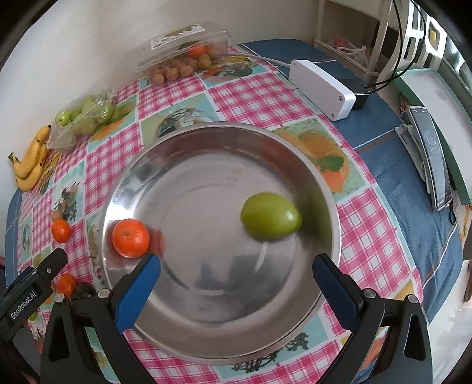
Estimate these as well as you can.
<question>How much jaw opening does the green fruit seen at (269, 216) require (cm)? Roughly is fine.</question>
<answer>4 cm</answer>
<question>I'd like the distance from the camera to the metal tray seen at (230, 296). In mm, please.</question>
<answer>153 mm</answer>
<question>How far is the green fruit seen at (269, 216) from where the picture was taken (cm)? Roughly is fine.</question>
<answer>14 cm</answer>
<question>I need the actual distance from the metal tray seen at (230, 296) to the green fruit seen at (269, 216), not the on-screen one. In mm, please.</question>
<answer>83 mm</answer>
